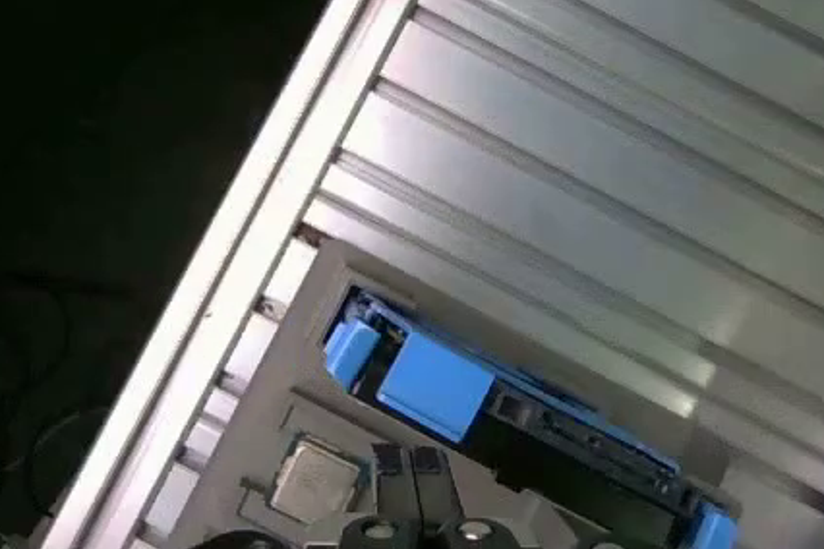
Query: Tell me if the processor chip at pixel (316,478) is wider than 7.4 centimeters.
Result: No.
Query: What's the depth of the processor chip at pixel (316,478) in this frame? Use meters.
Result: About 0.338 meters.
